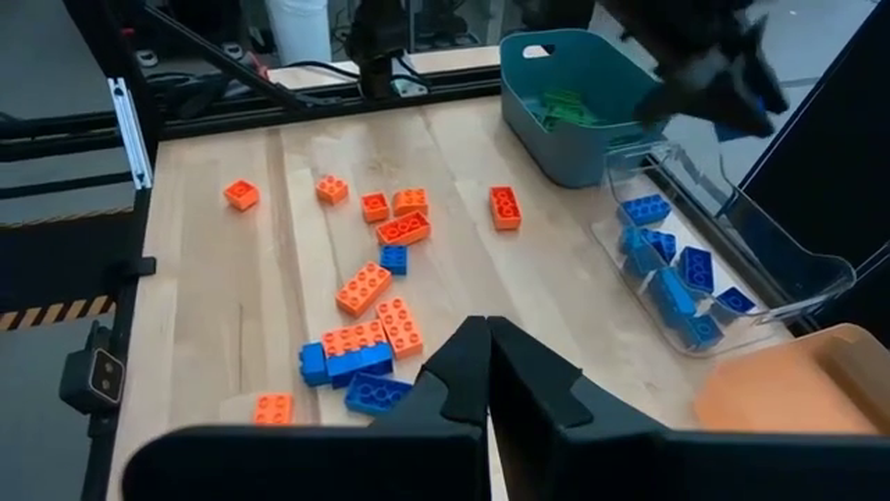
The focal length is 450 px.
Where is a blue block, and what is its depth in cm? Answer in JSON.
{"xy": [376, 394], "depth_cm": 43.4}
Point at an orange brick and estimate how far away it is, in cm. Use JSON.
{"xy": [366, 285], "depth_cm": 51.9}
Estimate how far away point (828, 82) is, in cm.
134.6
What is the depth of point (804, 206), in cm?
146.2
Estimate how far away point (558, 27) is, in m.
2.480
